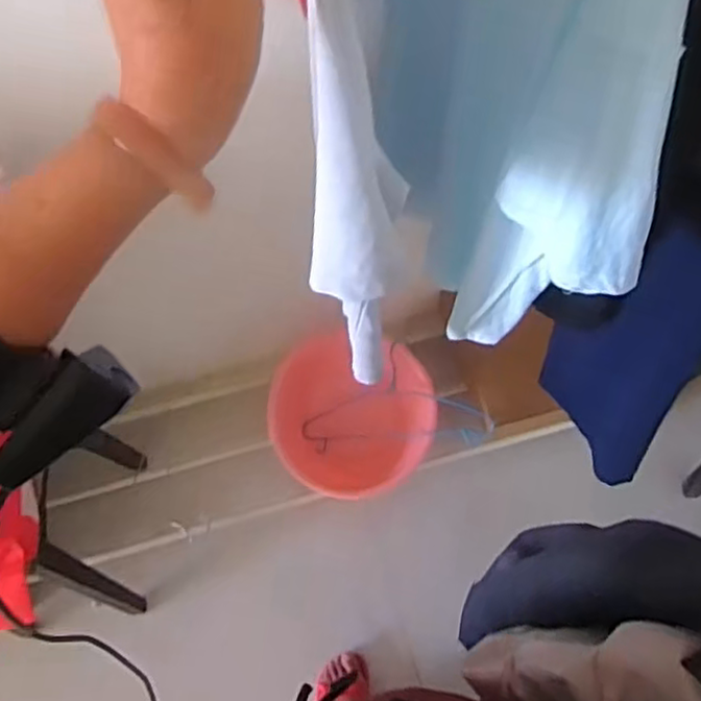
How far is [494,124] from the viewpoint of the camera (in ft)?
2.000

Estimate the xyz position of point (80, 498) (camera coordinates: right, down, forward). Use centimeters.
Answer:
(-51.8, 28.4, 137.2)

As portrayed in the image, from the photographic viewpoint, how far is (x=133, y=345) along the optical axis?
139.4cm

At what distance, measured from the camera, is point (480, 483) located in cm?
134.1

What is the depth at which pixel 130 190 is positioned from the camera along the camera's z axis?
0.969ft

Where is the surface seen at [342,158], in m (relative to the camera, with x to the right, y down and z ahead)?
(-0.004, -0.105, 0.388)

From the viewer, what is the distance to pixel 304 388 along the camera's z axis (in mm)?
1414

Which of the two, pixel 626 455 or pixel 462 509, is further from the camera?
pixel 462 509

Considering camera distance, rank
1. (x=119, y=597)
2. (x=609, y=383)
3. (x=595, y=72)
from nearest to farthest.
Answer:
(x=595, y=72) < (x=609, y=383) < (x=119, y=597)

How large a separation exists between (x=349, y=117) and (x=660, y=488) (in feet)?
4.287

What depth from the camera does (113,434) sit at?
1398 mm

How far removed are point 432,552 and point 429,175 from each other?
79.7 centimetres

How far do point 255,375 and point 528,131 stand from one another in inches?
37.49

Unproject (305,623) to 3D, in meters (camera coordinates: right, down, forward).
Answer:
(-0.085, 0.514, 1.345)

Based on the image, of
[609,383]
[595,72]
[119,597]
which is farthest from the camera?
[119,597]

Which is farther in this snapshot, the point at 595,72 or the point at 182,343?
the point at 182,343

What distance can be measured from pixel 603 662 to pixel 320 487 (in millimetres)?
959

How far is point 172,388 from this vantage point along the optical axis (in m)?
1.429

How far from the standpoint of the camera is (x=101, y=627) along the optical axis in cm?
129.9

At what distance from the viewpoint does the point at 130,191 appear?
0.970 feet

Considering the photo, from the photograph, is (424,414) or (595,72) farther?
(424,414)

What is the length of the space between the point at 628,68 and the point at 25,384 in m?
0.384

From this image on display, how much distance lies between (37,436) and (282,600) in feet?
3.716
